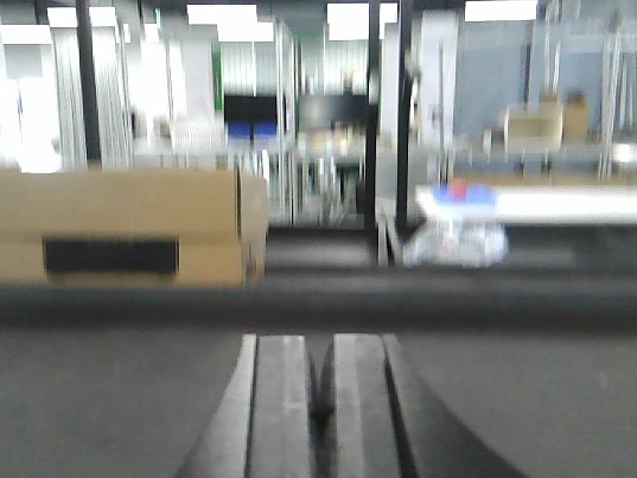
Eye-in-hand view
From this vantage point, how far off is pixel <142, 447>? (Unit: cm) Roughly 70.5 centimetres
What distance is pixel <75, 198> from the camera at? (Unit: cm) Roughly 102.8 centimetres
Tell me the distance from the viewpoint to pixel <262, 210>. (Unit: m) Roughly 1.180 metres
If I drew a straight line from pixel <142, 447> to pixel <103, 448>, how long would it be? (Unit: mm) Roughly 45 millimetres
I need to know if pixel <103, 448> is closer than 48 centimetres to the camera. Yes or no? No
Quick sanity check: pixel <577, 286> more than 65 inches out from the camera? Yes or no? No
